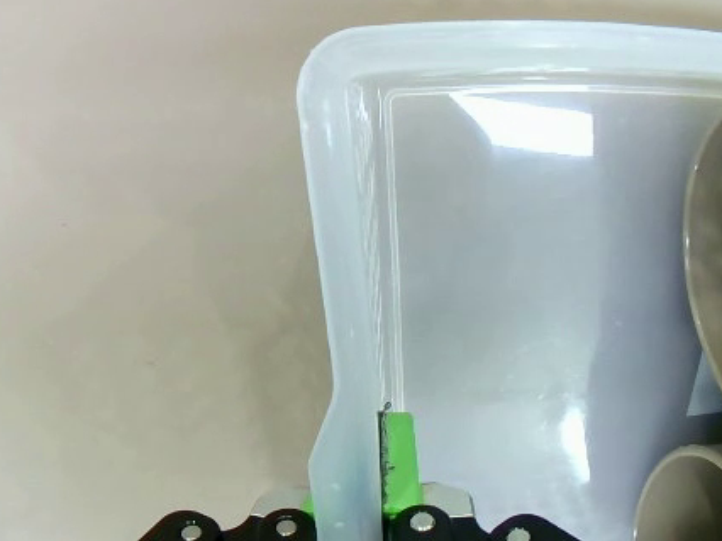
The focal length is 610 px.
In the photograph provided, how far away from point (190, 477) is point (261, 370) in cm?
5.5

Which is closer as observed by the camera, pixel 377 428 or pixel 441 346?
pixel 377 428

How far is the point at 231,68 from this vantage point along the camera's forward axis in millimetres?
158

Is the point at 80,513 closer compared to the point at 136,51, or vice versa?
the point at 136,51

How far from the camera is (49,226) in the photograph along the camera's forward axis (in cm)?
17.4

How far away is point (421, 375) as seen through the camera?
18.5 cm

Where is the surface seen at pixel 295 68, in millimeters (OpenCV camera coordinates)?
(-17, -54, 158)

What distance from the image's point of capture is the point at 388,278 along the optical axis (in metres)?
0.175

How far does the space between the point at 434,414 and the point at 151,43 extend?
14.0cm

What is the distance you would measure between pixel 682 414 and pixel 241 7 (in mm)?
189

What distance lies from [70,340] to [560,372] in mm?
159

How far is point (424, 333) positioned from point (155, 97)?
103mm

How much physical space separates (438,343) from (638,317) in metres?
0.063

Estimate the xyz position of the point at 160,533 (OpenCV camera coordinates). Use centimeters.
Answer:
(-3.5, 4.6, 9.7)

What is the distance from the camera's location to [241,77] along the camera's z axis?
15.9cm

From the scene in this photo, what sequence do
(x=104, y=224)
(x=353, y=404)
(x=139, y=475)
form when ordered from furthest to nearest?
1. (x=139, y=475)
2. (x=104, y=224)
3. (x=353, y=404)

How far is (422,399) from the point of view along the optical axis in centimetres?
18.8

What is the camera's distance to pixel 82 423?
20.0cm

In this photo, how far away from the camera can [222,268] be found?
179 mm

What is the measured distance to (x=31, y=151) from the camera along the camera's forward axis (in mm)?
166

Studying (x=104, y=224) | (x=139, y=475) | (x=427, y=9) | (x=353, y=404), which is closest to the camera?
(x=353, y=404)

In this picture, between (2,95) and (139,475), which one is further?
(139,475)

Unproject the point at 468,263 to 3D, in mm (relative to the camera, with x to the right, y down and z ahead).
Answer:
(31, -2, 173)
